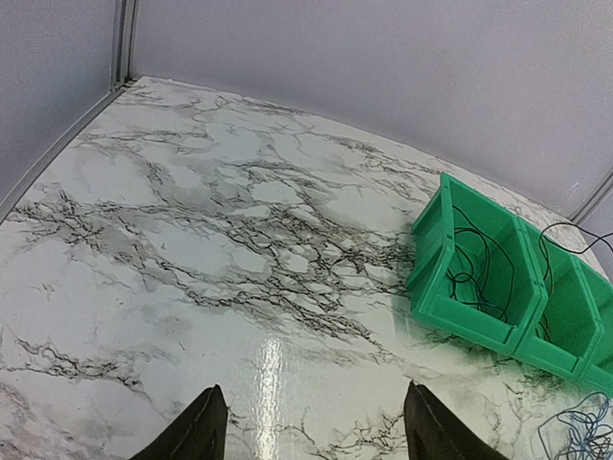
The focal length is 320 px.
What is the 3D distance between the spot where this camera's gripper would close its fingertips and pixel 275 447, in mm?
126

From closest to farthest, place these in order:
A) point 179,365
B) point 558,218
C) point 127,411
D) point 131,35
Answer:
point 127,411 → point 179,365 → point 131,35 → point 558,218

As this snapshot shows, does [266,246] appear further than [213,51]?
No

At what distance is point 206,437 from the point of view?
75 mm

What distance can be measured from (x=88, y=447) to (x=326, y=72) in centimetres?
58.1

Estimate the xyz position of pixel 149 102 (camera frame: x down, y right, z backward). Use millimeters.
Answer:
(-199, -241, -411)

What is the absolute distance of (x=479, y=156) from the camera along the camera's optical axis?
62.4cm

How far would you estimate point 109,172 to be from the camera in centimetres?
29.6

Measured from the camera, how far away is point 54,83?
305 millimetres

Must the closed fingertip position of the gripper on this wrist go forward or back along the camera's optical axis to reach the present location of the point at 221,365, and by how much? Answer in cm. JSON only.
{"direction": "forward", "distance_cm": 11.7}

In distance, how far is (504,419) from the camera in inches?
9.51

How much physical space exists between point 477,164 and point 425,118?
0.174 meters

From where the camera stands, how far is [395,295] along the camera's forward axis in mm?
309

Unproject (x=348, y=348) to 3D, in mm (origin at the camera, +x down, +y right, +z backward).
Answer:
(91, 29, -253)

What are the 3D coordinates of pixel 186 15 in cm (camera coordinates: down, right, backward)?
(-36.9, -21.1, -42.6)

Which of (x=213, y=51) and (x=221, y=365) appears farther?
(x=213, y=51)

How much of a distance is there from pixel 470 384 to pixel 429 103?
19.29 inches

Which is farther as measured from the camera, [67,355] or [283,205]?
[283,205]

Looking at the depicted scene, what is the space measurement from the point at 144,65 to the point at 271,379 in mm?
567

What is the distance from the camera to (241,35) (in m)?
0.461

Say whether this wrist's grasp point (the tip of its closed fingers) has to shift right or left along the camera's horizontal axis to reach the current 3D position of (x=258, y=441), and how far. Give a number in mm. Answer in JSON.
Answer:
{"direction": "left", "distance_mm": 37}

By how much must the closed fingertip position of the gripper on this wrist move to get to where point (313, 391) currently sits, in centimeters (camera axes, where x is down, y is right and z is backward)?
(6.0, 0.0, -12.5)

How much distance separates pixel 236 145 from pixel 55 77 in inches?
11.08

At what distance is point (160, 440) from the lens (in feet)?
0.198

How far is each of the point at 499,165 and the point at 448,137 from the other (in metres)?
0.157

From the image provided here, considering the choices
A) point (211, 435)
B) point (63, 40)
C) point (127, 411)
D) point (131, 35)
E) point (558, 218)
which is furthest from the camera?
point (558, 218)

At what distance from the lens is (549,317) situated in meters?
0.347
